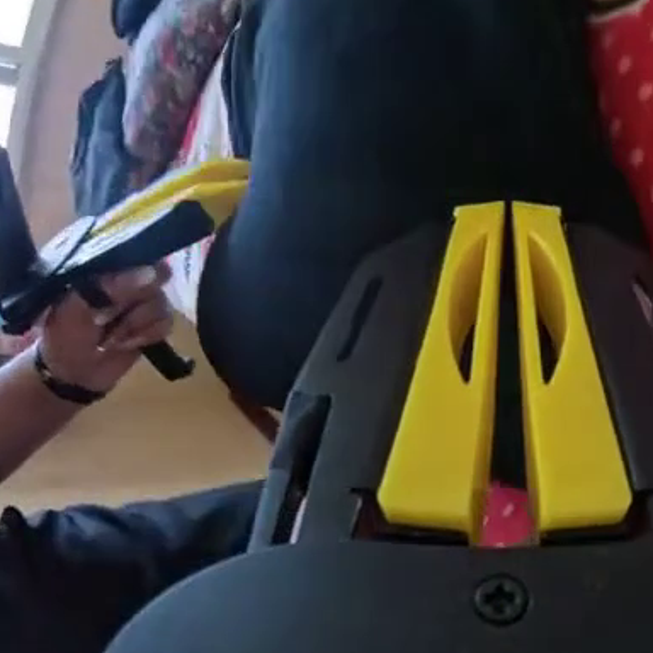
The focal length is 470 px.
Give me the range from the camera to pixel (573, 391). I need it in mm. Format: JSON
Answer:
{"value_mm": 70}
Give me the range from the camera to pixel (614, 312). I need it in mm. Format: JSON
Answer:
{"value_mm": 77}
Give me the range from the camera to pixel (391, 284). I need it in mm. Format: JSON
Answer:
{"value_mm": 96}
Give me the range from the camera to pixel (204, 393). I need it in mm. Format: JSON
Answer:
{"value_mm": 1920}
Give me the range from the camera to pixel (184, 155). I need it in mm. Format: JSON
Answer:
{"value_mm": 575}
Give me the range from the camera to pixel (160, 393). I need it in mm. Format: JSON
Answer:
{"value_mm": 1829}
